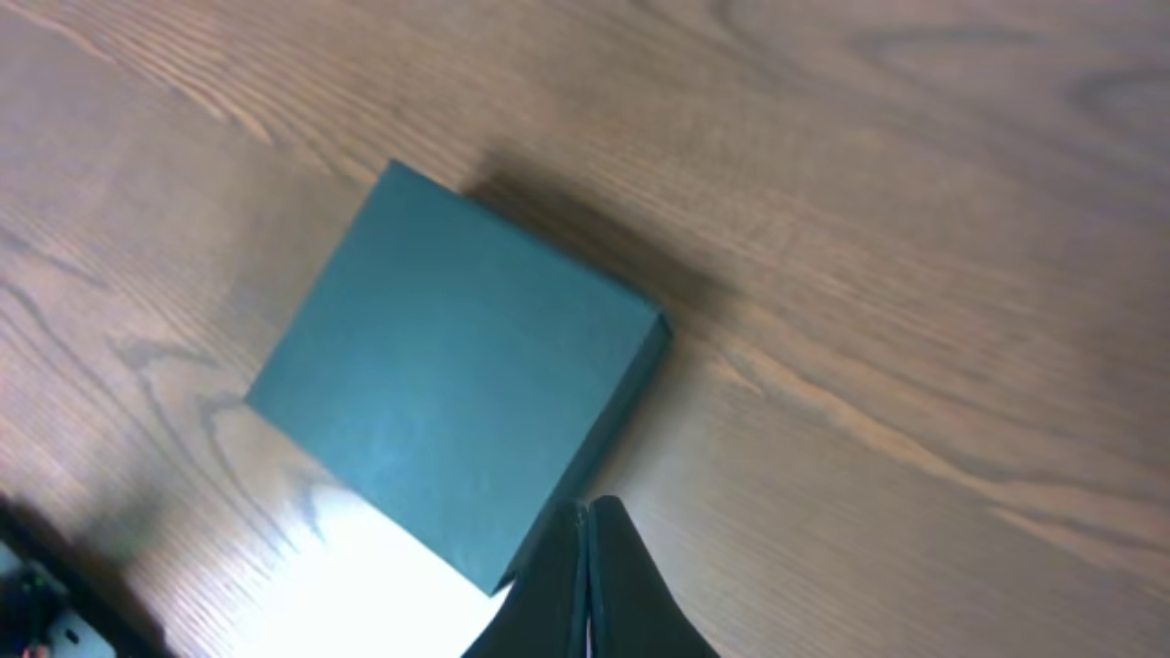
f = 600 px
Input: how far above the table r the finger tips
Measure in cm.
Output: 30.2
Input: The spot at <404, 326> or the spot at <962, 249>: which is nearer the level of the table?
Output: spot at <962, 249>
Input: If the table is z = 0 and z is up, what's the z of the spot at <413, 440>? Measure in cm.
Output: 8.5
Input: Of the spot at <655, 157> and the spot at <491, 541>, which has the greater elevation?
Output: spot at <491, 541>
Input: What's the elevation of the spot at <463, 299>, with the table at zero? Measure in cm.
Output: 8.5
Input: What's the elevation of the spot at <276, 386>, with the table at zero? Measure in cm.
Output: 8.4
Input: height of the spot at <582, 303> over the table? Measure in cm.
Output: 8.5
